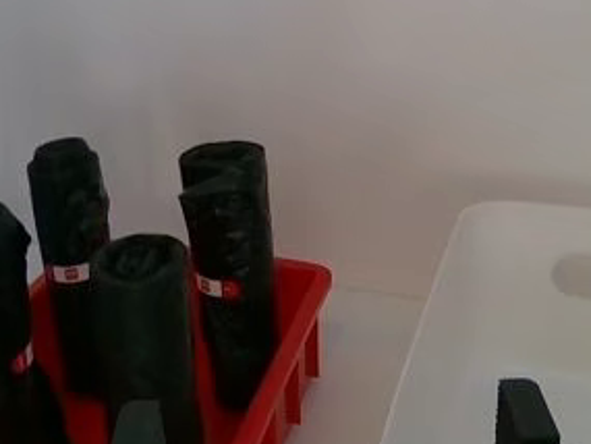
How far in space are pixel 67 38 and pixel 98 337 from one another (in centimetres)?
33.8

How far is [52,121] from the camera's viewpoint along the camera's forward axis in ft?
2.126

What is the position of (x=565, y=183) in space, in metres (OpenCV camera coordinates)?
(0.181, -0.026, 0.544)

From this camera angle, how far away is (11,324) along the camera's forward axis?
1.271 ft

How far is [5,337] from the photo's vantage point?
387mm

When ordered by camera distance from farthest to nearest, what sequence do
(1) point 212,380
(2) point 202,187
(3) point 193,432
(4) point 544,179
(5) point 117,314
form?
(4) point 544,179, (1) point 212,380, (2) point 202,187, (3) point 193,432, (5) point 117,314

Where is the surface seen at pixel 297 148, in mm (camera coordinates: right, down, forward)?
(2, -54, 595)

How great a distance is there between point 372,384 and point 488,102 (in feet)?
0.652

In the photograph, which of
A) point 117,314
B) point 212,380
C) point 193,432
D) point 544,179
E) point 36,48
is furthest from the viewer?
point 36,48

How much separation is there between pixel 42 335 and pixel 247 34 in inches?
9.52

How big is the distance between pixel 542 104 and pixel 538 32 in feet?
0.159

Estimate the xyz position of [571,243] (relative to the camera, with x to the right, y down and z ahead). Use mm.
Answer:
(165, 13, 488)

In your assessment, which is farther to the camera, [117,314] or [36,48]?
[36,48]

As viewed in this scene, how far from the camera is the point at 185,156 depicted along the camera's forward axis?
0.445 m

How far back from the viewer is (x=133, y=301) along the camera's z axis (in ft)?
1.078

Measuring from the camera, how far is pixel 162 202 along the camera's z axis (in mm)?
651

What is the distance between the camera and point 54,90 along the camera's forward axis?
63.5 centimetres

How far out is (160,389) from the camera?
13.79 inches

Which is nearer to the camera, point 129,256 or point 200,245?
point 129,256

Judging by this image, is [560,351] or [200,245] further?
[560,351]

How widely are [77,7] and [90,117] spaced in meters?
0.086

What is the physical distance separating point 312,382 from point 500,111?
0.216 metres

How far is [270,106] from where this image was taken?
1.926 feet
